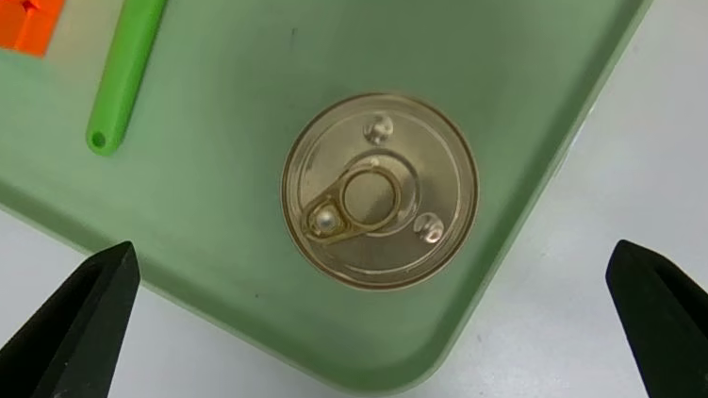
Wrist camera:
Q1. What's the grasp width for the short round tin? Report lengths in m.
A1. Around 0.065 meters

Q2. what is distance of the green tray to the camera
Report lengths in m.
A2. Around 0.229 meters

